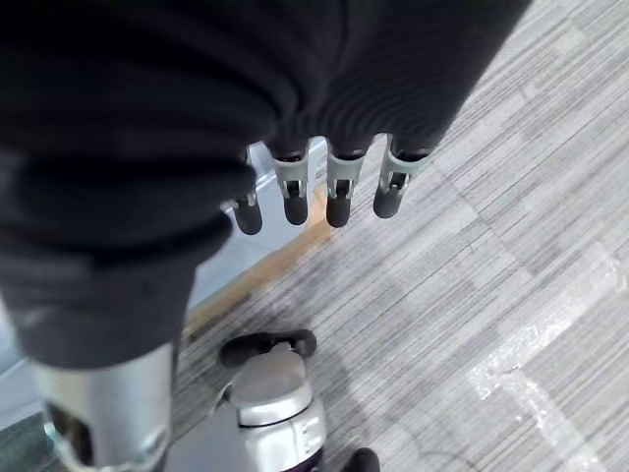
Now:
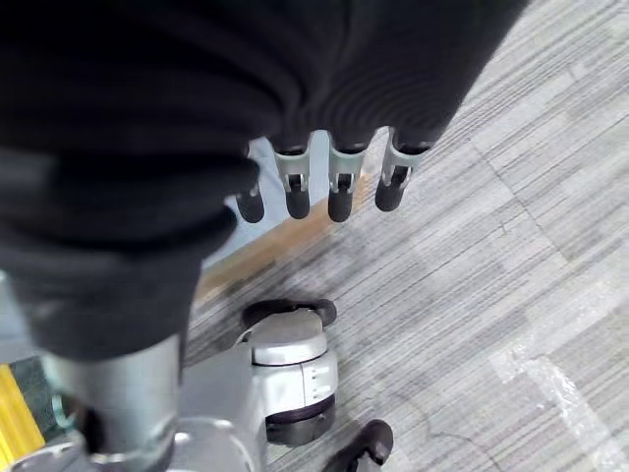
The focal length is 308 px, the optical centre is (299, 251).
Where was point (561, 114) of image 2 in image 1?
[517, 134]
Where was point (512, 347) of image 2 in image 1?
[487, 363]
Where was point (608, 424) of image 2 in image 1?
[581, 430]
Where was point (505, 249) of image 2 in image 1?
[474, 267]
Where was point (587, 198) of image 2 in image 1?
[545, 213]
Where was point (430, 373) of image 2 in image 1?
[413, 394]
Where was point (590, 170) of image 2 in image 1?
[546, 186]
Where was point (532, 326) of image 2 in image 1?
[504, 341]
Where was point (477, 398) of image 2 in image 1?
[458, 416]
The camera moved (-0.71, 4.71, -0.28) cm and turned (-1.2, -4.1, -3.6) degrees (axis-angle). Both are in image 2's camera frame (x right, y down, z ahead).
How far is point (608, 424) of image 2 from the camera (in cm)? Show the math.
Match in image 1: (581, 430)
Lens distortion: too large to triangulate
Depth: about 53.7 cm
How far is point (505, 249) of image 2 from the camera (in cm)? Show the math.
Match in image 1: (474, 267)
Lens distortion: small
Corrected for the turn = (474, 267) rotated by (1.2, 4.1, 3.6) degrees = (503, 273)
Shift in y = 273 - 249 = 24 px
Pixels from centre = 273 - 251 = 22 px
Depth = (focal length * move down - pixels from centre * move ahead) / shift = (308 * 4.71 - 22 * (-0.28)) / 24 = (1450.68 - (-6.16)) / 24 = 1456.84 / 24 = 60.7 cm
